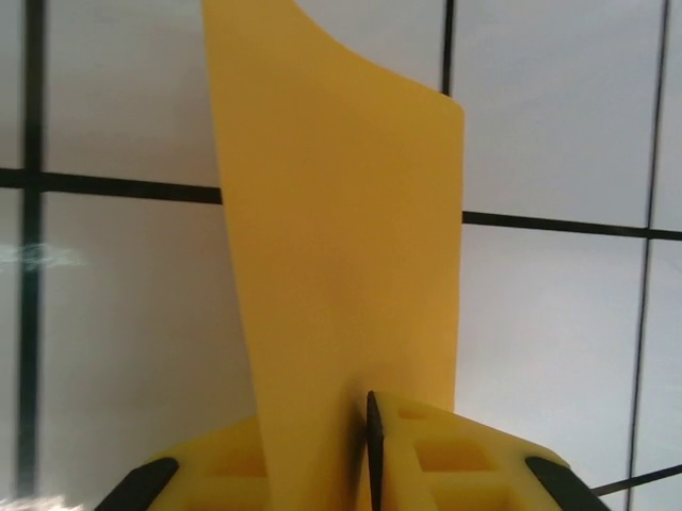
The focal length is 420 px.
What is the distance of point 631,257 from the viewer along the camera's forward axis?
16.0cm

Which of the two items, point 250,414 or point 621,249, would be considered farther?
point 621,249

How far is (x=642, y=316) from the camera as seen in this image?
0.542 feet

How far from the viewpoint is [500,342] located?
137mm

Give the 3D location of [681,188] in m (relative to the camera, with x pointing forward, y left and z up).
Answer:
(0.170, -0.139, 0.029)

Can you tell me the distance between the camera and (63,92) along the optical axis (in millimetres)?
86

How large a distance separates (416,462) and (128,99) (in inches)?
3.59

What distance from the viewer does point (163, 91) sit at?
93mm

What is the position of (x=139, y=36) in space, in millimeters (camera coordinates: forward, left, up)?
(91, 44, 49)

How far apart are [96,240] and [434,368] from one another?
96 mm

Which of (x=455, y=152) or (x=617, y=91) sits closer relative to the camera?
(x=455, y=152)

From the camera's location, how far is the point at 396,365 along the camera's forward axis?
0.387 feet

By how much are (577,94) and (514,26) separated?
1.34 inches

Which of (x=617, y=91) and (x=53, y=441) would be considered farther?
(x=617, y=91)

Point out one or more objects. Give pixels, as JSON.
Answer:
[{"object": "paper plane", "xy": [341, 245]}]

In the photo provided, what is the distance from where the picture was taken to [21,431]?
8.7cm

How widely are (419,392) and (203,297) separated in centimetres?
6.8

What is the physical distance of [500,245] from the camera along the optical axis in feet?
0.440
